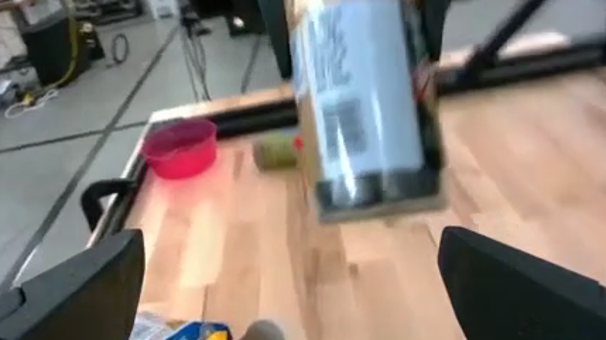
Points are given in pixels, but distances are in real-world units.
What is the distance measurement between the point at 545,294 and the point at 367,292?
0.358 m

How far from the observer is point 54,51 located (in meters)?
3.801

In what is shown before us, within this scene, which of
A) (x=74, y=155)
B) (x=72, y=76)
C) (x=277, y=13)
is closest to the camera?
(x=277, y=13)

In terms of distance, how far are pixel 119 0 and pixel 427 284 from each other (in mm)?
5357

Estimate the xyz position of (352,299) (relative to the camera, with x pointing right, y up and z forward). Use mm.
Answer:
(43, -116, 419)

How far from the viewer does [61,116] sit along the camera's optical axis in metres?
3.318

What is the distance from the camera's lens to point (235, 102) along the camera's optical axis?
2.751 feet

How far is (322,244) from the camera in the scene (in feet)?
1.597

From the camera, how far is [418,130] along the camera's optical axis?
0.594 ft

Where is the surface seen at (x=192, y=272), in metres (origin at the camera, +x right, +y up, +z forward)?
(-0.118, -0.110, 0.480)

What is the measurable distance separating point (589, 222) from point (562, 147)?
0.444ft

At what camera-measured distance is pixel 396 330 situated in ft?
1.263

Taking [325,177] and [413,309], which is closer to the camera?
[325,177]

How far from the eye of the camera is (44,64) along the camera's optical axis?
12.385 feet

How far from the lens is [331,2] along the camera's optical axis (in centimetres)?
18.3

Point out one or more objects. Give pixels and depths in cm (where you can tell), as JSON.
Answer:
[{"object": "cylindrical food can", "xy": [363, 76], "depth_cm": 18.0}, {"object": "pink bowl", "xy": [180, 147]}]

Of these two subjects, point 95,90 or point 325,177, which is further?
point 95,90

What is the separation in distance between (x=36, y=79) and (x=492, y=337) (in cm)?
461.0
